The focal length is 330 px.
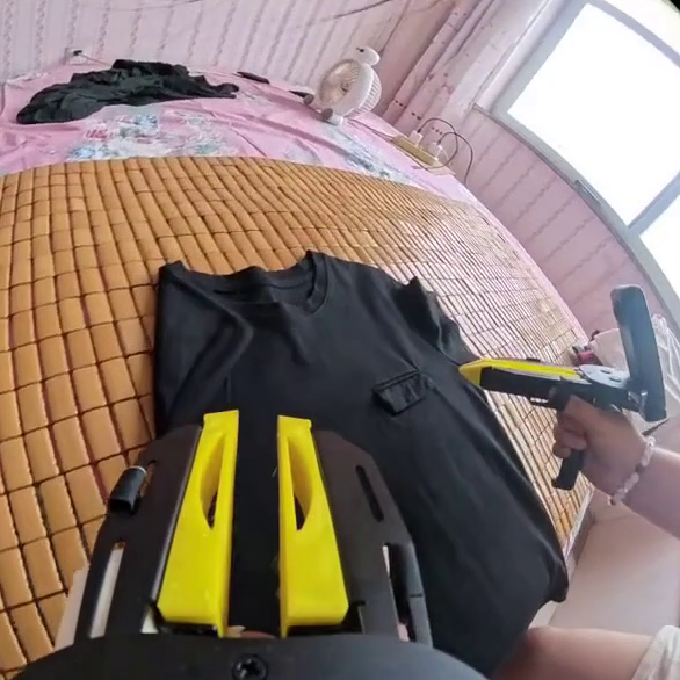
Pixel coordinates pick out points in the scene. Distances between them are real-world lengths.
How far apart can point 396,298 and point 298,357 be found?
0.236 m

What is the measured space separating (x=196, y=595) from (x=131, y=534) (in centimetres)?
2.3

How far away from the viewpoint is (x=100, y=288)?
29.3cm

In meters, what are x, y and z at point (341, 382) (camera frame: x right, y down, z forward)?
(0.002, 0.048, 0.374)

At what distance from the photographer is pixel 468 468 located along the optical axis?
399 millimetres

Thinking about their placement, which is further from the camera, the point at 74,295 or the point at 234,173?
the point at 234,173

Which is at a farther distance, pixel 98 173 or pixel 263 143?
pixel 263 143

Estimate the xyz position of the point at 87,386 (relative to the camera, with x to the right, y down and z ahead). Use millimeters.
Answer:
(-218, 32, 227)

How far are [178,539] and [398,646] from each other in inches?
2.13

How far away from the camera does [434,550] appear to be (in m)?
0.300

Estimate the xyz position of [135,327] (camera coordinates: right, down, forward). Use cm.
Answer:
(-20.2, -2.0, 28.7)

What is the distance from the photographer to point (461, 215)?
1.131m

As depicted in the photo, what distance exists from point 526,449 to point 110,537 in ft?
1.957

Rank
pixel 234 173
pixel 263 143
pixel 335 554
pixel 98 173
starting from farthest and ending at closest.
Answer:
pixel 263 143 → pixel 234 173 → pixel 98 173 → pixel 335 554

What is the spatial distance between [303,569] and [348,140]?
1273mm

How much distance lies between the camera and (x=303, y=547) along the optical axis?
0.065m

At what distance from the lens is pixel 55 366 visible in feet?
0.724

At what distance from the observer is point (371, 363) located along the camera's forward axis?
16.54 inches

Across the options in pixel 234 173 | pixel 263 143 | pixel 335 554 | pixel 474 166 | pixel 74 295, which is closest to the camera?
pixel 335 554

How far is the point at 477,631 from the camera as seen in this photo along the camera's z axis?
0.264m

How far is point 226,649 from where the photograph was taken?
3.6 centimetres

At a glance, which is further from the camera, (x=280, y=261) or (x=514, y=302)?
(x=514, y=302)

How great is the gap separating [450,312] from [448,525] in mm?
395
